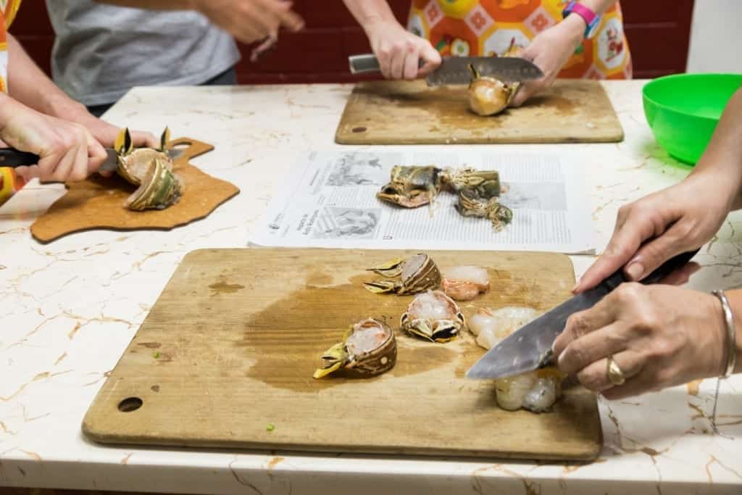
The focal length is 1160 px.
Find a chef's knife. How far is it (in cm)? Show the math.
Pixel: (553, 325)
Edges: (468, 376), (698, 249)
Span in the image = √((698 − 468)² + (376 − 249)²) = 263 px
Physical span ≈ 23.3 cm
Depth = focal length × physical span / span in the image = 1160 × 23.3 / 263 = 102.8 cm
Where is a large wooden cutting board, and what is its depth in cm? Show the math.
Pixel: (279, 341)
Edges: (123, 356), (590, 393)
Span in the image = √((590 − 123)² + (393 − 356)²) = 468 px
Physical span ≈ 43.4 cm
Depth = focal length × physical span / span in the image = 1160 × 43.4 / 468 = 107.6 cm
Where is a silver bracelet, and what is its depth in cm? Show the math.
Pixel: (729, 334)
Edges: (722, 290), (731, 375)
Span in the image = √((731 − 722)² + (375 − 290)²) = 85 px
Physical span ≈ 7.0 cm
Depth = focal length × physical span / span in the image = 1160 × 7.0 / 85 = 95.5 cm
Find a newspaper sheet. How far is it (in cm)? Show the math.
Pixel: (435, 225)
Edges: (269, 207), (587, 207)
Span in the image = 587 − 269 = 318 px
Physical span ≈ 38.4 cm
Depth = focal length × physical span / span in the image = 1160 × 38.4 / 318 = 140.1 cm
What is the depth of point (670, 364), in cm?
95.1
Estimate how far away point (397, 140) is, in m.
1.616
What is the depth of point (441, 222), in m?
1.378
